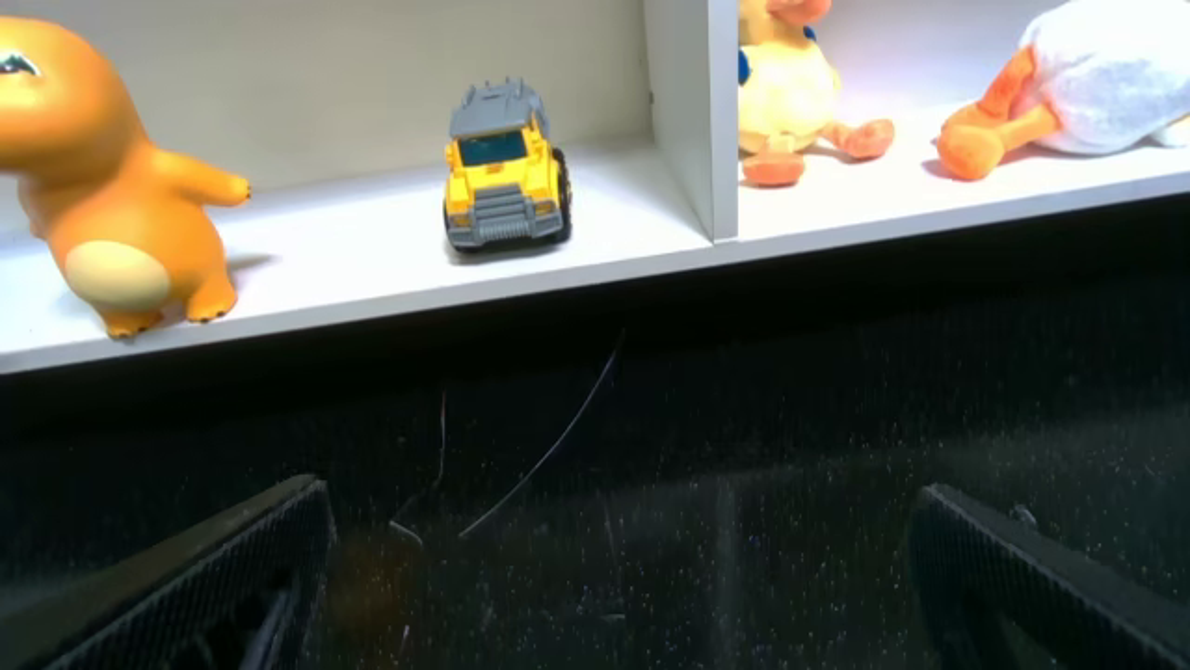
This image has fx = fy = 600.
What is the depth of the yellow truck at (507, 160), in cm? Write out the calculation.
Real size ≈ 8.2 cm
Edges: (507, 80), (507, 241)
Apparent size = 241 − 80 = 161 px
Depth = focal length × real size ÷ apparent size = 600 × 8.2 ÷ 161 = 30.6 cm
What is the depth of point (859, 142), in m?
0.354
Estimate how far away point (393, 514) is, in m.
0.304
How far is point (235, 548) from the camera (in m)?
0.081
